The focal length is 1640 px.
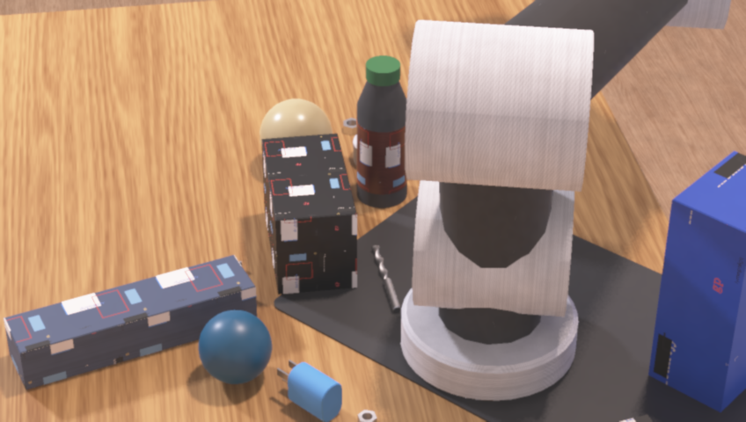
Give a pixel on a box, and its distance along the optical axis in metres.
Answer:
[310,214], 1.320 metres

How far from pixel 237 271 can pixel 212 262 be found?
24mm

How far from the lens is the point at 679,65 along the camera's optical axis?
137.50 inches

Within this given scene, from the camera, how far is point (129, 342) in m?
1.282

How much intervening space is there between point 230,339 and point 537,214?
0.257 m

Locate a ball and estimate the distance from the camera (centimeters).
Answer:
(235,346), 123.4 centimeters

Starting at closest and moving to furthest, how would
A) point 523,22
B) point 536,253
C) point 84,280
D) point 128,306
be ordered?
point 523,22
point 536,253
point 128,306
point 84,280

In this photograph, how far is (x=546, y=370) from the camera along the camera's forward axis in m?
1.248

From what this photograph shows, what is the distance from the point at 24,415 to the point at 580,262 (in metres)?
0.480

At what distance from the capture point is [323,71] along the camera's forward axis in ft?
5.429

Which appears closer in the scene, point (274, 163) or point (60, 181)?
point (274, 163)

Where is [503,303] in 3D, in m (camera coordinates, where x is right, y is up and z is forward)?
(0.097, -0.069, 1.219)

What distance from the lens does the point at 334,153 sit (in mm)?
1392

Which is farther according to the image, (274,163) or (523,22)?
(274,163)

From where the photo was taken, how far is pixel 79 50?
66.41 inches

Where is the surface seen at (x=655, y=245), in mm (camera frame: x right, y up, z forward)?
(245, -30, 1418)

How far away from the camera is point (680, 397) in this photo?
125.7 centimetres

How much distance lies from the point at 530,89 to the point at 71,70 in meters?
0.749

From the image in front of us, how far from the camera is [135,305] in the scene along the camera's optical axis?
1.288 metres
